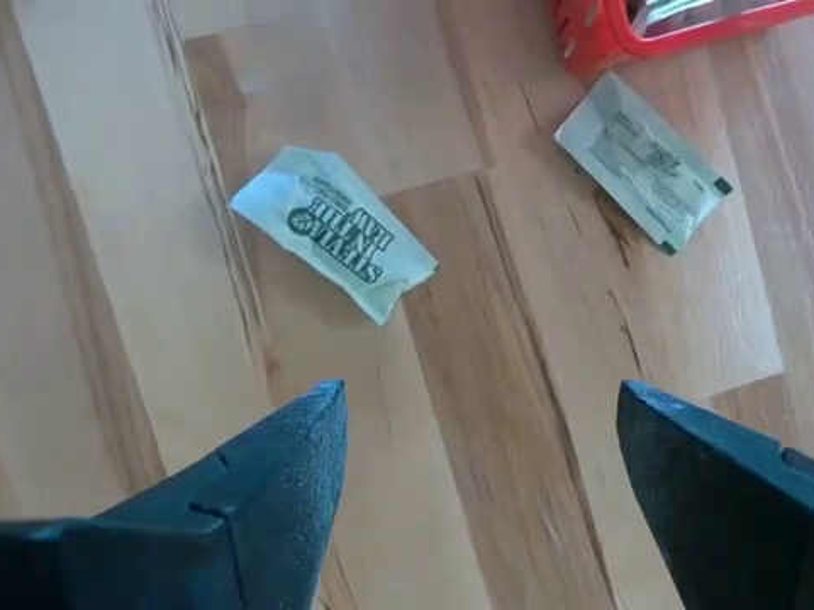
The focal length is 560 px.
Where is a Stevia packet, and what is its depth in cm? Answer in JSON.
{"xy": [338, 229], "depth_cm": 17.2}
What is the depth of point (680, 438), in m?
0.083
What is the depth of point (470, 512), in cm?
19.0
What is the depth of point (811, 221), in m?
0.208
